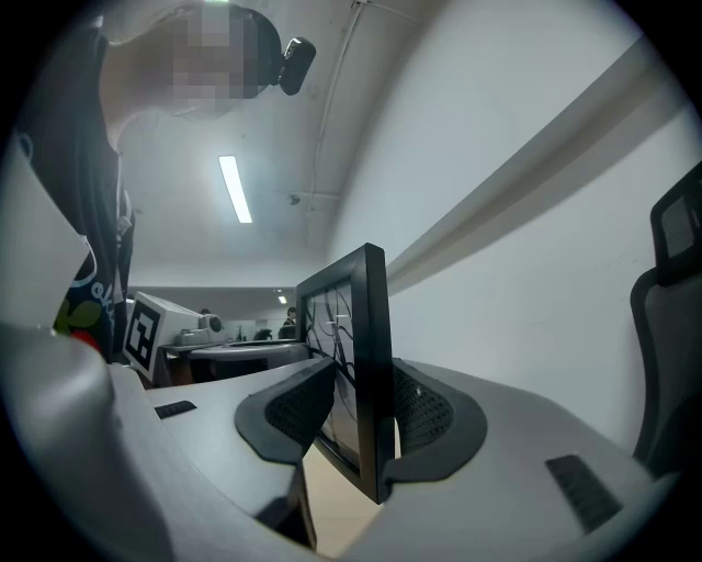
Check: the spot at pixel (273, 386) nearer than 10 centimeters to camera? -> Yes
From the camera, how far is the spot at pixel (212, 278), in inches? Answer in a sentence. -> The spot at pixel (212, 278) sits 118.9 inches from the camera.
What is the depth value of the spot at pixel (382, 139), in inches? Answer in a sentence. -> The depth of the spot at pixel (382, 139) is 46.8 inches.
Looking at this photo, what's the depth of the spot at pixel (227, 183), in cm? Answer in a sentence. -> The camera is separated from the spot at pixel (227, 183) by 165.3 centimeters.
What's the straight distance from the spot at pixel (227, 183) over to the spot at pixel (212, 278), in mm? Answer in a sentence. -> As the crow flies, the spot at pixel (227, 183) to the spot at pixel (212, 278) is 2371 millimeters.
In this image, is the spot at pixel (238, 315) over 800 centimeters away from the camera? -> No
